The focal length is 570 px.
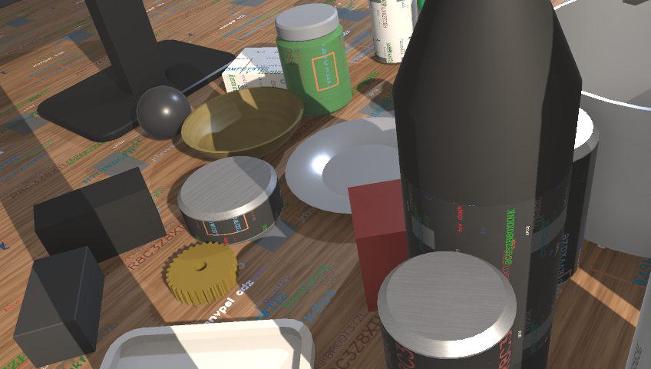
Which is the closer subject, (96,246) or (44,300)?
(44,300)

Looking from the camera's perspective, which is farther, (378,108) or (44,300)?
(378,108)

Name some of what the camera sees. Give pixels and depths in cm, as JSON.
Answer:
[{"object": "bowl", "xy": [243, 122], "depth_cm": 61.0}, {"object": "block", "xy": [100, 217], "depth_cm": 45.4}, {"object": "monitor", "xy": [134, 68], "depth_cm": 68.7}, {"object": "box", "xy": [61, 307], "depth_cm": 38.8}]

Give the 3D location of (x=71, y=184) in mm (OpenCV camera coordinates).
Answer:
(-258, 0, 577)

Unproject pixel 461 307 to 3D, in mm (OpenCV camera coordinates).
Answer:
(51, 46, 213)

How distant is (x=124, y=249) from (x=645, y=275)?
39.3 cm

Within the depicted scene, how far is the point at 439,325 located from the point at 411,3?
497mm

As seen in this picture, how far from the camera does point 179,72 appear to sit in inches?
28.73

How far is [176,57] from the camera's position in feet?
2.531

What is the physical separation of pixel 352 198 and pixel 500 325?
18.3cm

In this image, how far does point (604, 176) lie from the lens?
368 millimetres

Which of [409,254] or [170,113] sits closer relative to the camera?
[409,254]

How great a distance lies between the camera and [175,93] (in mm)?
592

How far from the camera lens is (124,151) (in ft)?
2.013

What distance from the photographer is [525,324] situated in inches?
10.98

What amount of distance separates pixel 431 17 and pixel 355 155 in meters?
0.320

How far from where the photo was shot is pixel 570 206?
33.5 cm

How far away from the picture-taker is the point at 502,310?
0.684 ft
